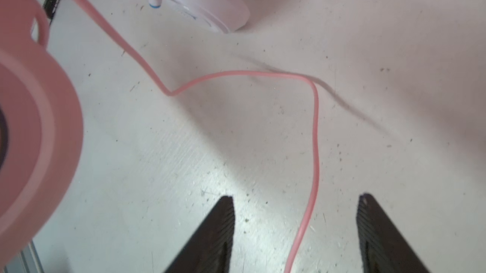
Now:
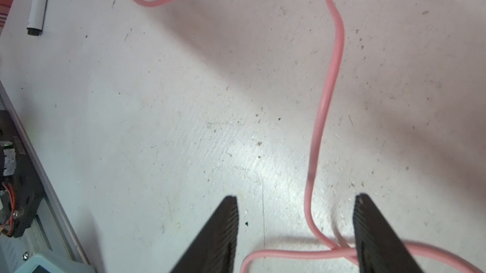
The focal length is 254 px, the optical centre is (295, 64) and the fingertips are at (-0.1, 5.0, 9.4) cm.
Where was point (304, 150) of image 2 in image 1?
[284, 235]
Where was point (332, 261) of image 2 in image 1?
out of view
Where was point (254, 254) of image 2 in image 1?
out of view
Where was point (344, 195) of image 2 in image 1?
out of view
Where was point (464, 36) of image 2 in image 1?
[412, 172]
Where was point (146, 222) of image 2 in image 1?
out of view
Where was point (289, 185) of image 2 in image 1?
[267, 262]
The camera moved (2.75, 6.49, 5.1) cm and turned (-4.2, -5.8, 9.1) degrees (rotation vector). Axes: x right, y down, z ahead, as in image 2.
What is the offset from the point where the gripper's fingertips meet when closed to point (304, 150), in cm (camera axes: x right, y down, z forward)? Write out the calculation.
Same point in image 1: (284, 235)
Lens distortion: small, but non-square pixels can throw off triangulation
Estimated depth ≈ 18.2 cm
Right of the camera ≈ 0.6 cm
Down from the camera ≈ 5.8 cm
From the fingertips = (right, down, depth) - fingertips = (0.6, 5.8, 18.2) - (-0.1, 5.0, 9.4) = (0.7, 0.8, 8.8) cm
Would the fingertips close on that exact spot? no
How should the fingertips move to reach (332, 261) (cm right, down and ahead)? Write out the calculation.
Same point in image 1: out of view, so can't triangulate
Estimated depth ≈ 16.3 cm
Right of the camera ≈ 2.4 cm
Down from the camera ≈ 11.9 cm
From the fingertips = (right, down, depth) - fingertips = (2.4, 11.9, 16.3) - (-0.1, 5.0, 9.4) = (2.5, 6.9, 6.9) cm
Would the fingertips close on that exact spot? no
